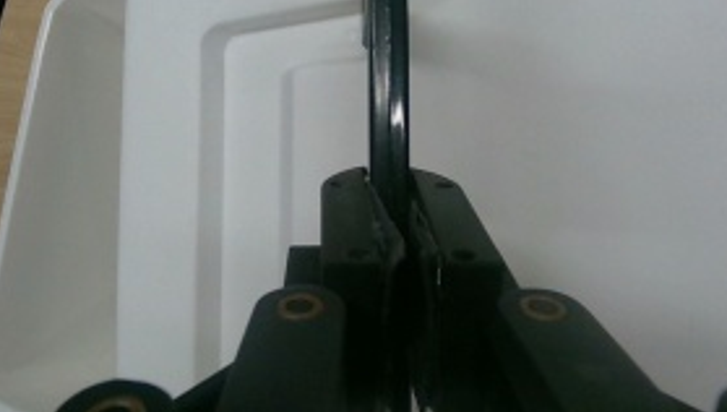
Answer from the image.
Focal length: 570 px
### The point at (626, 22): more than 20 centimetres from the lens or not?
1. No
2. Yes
1.

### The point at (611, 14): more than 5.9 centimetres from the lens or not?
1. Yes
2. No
1.

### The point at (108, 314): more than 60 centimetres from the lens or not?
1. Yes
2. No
2.

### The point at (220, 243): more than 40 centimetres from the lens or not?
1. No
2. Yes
1.

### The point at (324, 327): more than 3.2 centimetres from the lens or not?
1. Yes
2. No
1.

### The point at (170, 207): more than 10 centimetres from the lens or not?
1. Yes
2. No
1.

